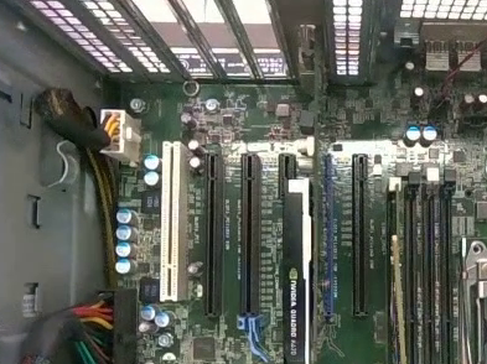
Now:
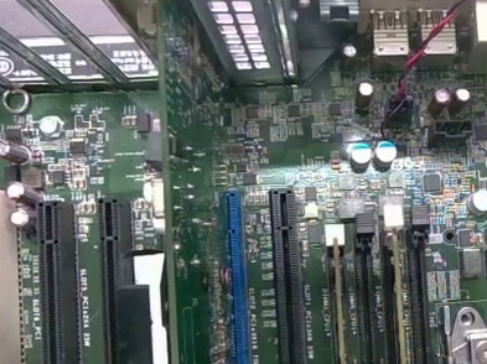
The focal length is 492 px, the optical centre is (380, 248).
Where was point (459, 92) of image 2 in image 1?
[480, 96]
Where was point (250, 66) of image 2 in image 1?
[346, 73]
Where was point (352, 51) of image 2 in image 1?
[411, 66]
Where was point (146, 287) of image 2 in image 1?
[301, 193]
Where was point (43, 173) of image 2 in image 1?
[205, 136]
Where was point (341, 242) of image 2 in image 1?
[399, 188]
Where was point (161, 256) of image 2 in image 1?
[308, 180]
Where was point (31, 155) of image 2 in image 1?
[198, 123]
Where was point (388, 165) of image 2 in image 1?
[430, 142]
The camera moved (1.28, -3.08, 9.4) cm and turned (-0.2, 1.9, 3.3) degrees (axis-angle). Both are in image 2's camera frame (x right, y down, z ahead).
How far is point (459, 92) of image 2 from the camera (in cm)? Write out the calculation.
Match in image 1: (480, 96)
Lens distortion: small
With the camera's turn undone = (480, 96) rotated by (0.2, -1.9, -3.3) degrees = (454, 90)
Shift in x = 454 − 459 = -5 px, too small to triangulate
Depth ≈ 18.4 cm
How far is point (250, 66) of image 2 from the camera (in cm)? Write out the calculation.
Match in image 1: (346, 73)
Lens distortion: small
With the camera's turn undone = (346, 73) rotated by (0.2, -1.9, -3.3) degrees = (319, 73)
Shift in x = 319 − 250 = 69 px
Pixels from centre = 319 − 380 = -61 px
Depth = (focal length × move right − pixels from centre × move ahead) ÷ shift = (492 × 1.28 − (-61) × 9.4) ÷ 69 = (629.76 − (-573.4)) ÷ 69 = 1203.16 ÷ 69 = 17.4 cm
